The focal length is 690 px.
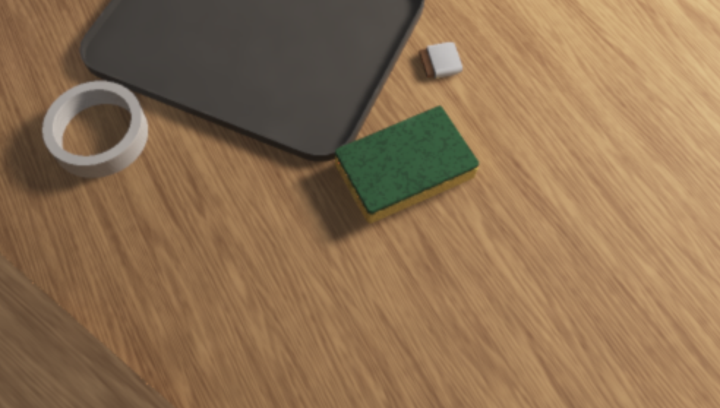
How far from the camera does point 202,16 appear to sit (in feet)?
2.401

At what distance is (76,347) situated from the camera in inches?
14.86

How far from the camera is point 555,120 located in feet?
2.240

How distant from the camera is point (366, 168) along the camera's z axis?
2.050ft

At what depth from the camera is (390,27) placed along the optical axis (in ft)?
2.389

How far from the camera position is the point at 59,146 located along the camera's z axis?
24.85 inches
